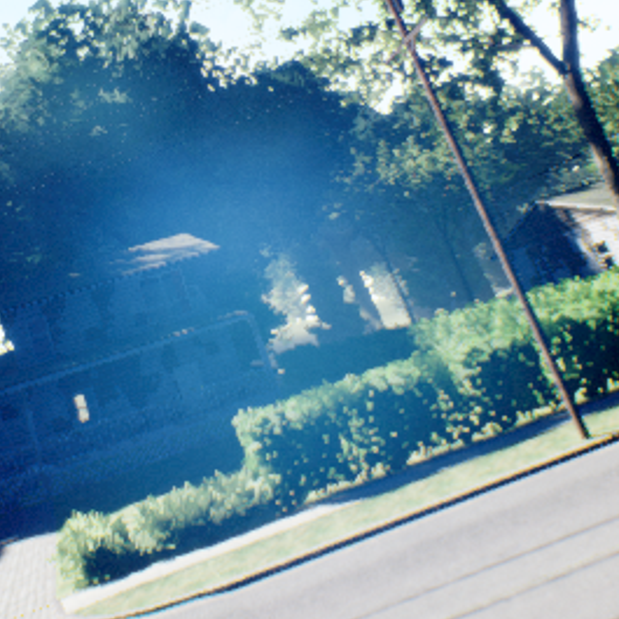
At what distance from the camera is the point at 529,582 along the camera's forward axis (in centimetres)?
1073

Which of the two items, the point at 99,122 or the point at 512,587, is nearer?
the point at 512,587

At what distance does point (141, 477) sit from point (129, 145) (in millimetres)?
29858

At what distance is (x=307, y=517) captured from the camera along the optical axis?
16934mm

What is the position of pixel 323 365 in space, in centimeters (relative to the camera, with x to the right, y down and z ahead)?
(49, 368, 5889)

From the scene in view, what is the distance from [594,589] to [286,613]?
4160mm

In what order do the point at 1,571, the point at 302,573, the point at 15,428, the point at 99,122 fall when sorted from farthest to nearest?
1. the point at 99,122
2. the point at 15,428
3. the point at 1,571
4. the point at 302,573

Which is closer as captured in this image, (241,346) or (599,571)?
(599,571)

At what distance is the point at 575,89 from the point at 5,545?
23.5 metres

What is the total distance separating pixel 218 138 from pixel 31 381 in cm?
3647

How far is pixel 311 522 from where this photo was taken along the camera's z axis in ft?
53.8

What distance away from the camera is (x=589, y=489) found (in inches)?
547

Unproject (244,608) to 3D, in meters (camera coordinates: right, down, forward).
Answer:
(-1.17, 4.43, 12.67)

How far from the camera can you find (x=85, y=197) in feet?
191

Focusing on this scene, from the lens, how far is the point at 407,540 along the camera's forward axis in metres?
13.8

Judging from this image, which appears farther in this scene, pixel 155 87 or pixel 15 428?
pixel 155 87

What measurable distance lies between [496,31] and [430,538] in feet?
54.3

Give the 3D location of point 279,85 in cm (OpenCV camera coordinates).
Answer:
(-226, -1669, 5434)

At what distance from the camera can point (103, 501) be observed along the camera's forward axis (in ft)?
96.3

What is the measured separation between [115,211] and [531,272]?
29384mm

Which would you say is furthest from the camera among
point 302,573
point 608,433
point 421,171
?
point 421,171

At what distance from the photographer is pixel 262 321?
56693 mm

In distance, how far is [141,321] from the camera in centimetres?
3634
